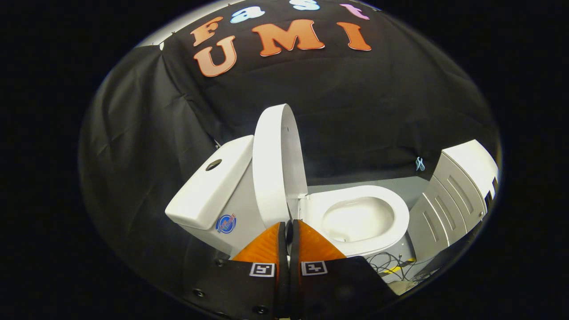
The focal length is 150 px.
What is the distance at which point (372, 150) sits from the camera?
0.96 metres

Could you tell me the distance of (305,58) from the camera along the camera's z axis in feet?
1.96

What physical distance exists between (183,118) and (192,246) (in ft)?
3.28

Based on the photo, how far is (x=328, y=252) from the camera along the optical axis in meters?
0.08

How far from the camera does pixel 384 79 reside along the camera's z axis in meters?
0.59

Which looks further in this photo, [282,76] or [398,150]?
[398,150]

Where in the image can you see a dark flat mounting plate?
(231,284)

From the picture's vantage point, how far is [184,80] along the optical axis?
2.196 feet

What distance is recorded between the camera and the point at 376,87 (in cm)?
64.7

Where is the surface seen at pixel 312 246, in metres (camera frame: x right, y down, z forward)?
(0.018, 0.070, 0.094)

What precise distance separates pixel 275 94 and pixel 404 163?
1184mm

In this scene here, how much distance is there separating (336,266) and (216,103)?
3.638 ft

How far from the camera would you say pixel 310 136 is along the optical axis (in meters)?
0.95

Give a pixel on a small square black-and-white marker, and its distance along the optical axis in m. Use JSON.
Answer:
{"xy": [262, 269], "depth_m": 0.061}

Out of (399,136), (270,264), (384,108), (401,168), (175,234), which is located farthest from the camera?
(401,168)

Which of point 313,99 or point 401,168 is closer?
point 313,99

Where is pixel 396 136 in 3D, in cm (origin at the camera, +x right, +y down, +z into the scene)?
(79.6, -25.0, 83.3)

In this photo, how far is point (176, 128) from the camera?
73.9cm

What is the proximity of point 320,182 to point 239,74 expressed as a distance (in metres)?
1.15
